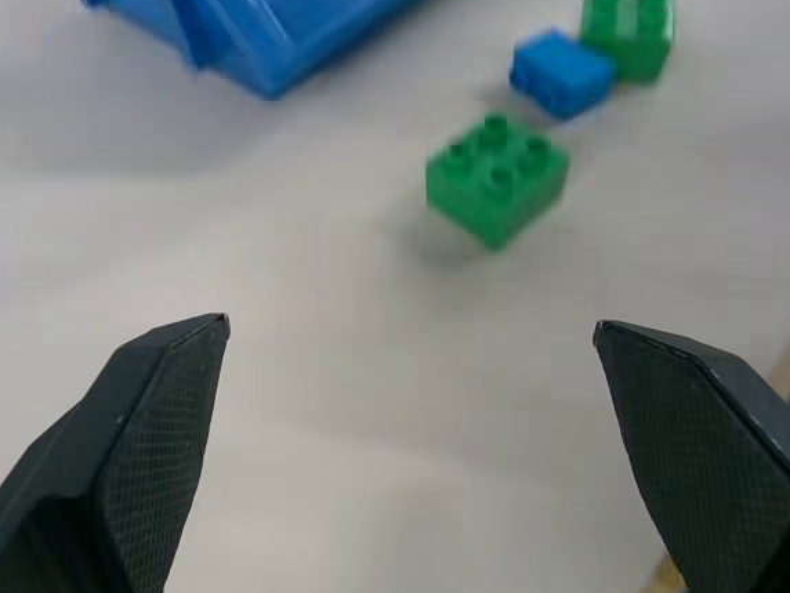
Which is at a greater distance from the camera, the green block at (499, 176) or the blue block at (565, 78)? The blue block.
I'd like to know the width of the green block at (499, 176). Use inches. 1.5 in.
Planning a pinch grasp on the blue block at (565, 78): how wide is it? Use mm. 36 mm.
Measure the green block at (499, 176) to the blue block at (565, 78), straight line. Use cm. 5.7 cm.
